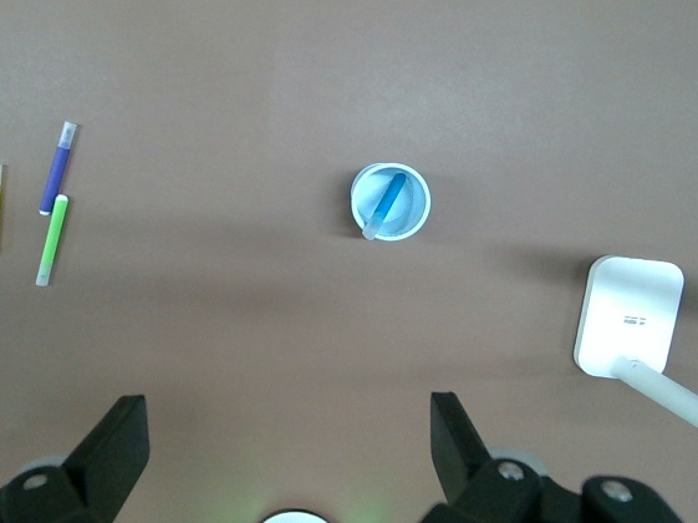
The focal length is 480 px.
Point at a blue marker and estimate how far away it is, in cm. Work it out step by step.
Pixel: (62, 152)
Edge pixels: (44, 215), (72, 122)
Size in pixels = sqrt((72 - 44)^2 + (215 - 122)^2) = 97 px
Physical size: about 13.2 cm
Depth = focal length * physical size / size in pixels = 480 * 13.2 / 97 = 65.3 cm
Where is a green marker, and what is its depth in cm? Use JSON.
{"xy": [60, 206], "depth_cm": 65.1}
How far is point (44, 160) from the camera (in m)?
0.656
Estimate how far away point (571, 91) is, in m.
0.623
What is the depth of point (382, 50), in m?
0.624
